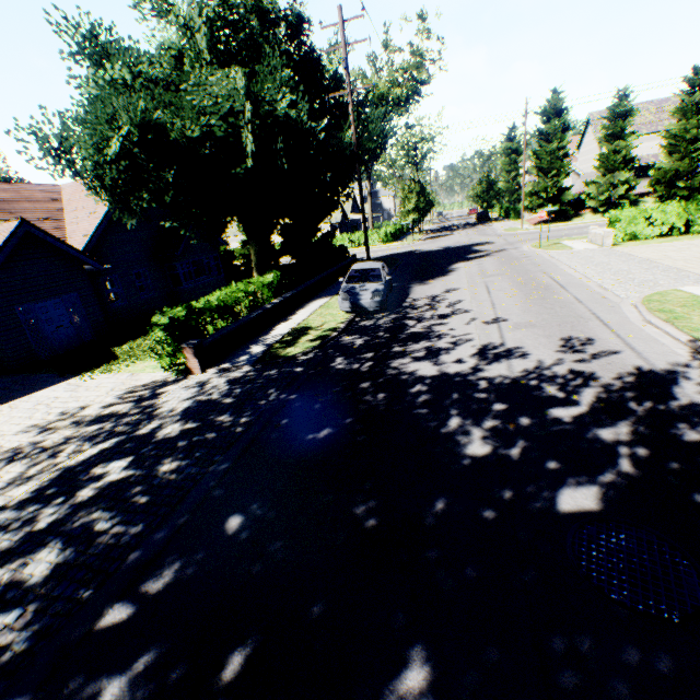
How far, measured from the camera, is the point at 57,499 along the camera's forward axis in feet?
19.0

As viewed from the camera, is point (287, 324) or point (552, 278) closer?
point (287, 324)

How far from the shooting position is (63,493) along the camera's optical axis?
5914 millimetres

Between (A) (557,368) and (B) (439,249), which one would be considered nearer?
(A) (557,368)

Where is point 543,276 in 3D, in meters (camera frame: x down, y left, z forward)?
(-3.36, -8.77, 15.91)

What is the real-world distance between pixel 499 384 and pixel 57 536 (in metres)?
7.93

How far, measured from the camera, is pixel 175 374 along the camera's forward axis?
34.1 ft

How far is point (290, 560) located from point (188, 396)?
19.7 ft

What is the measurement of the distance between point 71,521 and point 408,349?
25.9 ft

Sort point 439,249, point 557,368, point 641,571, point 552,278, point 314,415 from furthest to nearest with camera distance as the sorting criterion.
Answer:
1. point 439,249
2. point 552,278
3. point 557,368
4. point 314,415
5. point 641,571

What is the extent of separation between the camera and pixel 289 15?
1623cm

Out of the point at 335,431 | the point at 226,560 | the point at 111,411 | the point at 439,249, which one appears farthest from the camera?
the point at 439,249

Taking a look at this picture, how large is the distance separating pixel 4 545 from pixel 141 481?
1774 millimetres

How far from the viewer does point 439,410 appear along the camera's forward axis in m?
6.76

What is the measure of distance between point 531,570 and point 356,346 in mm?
7652

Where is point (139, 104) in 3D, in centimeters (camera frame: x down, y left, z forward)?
(-893, 766, 1273)

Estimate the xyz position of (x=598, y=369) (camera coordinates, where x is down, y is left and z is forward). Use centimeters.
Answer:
(41, -529, 744)

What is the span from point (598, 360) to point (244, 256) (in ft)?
79.1

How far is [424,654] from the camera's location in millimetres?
3119

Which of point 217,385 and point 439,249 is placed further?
point 439,249

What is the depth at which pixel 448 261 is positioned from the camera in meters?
23.5

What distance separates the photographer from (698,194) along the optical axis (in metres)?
32.9

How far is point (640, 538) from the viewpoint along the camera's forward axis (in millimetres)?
3848
